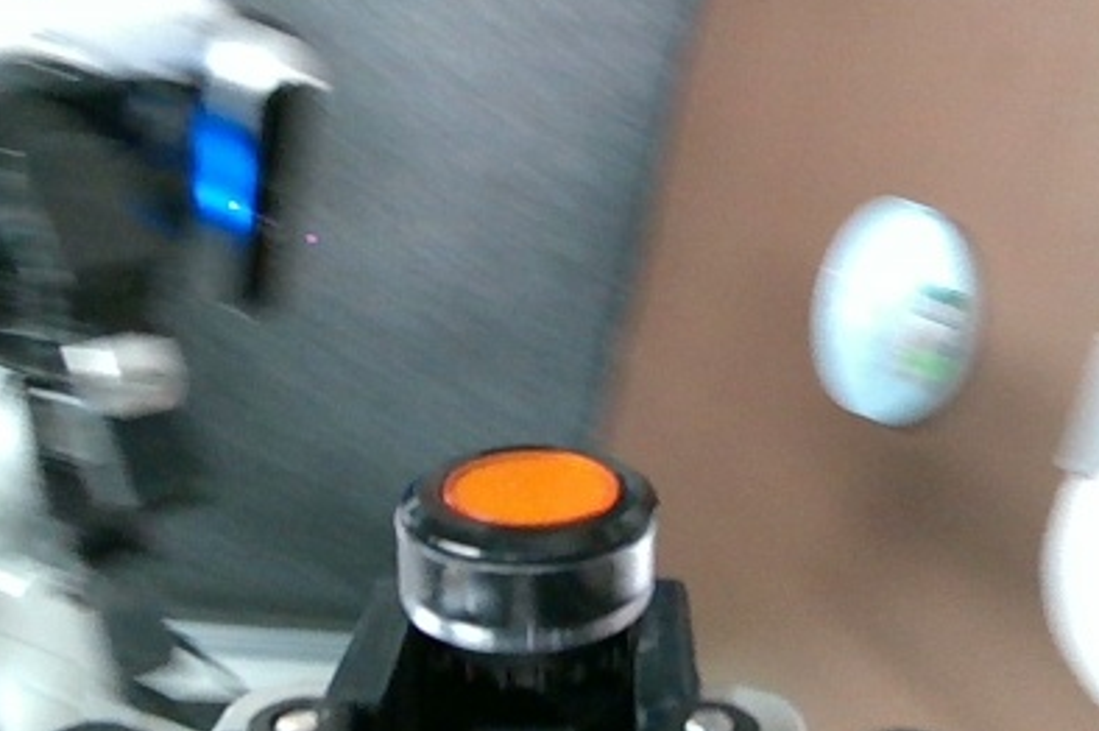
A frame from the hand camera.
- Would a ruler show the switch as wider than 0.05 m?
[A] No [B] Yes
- [A] No
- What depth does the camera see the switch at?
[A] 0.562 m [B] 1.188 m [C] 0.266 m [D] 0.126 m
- [D] 0.126 m
